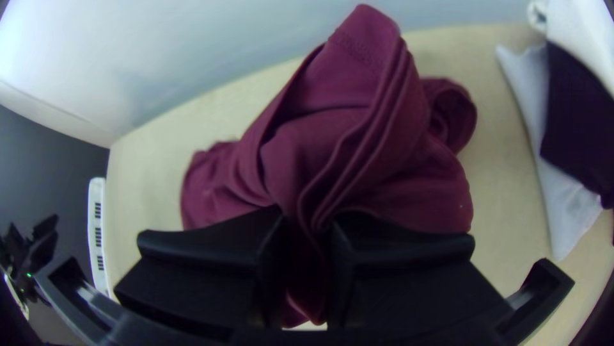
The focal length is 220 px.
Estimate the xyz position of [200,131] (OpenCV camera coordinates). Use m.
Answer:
(-0.158, -0.023, 0.297)

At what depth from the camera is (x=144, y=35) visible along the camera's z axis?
0.992 feet

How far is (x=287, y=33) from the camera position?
35.8 centimetres

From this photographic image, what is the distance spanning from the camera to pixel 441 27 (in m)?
0.186

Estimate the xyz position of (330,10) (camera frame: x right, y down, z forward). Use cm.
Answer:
(3.7, -22.0, 30.6)

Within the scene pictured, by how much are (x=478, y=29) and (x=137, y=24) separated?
1.744ft

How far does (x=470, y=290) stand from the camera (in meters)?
0.028

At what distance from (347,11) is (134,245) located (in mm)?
620

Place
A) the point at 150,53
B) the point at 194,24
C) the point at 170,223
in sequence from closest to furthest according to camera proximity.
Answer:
the point at 170,223
the point at 194,24
the point at 150,53

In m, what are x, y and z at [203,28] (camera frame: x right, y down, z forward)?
(-0.189, -0.214, 0.324)

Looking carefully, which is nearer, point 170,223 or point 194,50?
point 170,223

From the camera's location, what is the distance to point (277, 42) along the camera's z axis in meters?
0.379

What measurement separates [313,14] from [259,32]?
105 mm

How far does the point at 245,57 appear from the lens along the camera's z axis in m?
0.417

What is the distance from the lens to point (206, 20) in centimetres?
30.7

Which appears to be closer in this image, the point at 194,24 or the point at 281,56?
the point at 194,24

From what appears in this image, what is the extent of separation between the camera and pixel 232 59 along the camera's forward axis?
419 millimetres

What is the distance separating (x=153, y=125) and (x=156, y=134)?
35mm

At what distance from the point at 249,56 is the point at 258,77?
0.176 meters

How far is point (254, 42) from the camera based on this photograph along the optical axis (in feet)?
1.233

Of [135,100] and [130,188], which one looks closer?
[130,188]

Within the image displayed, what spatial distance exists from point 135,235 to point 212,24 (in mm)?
451

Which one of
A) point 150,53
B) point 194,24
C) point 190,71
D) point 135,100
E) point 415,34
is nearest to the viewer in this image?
point 415,34
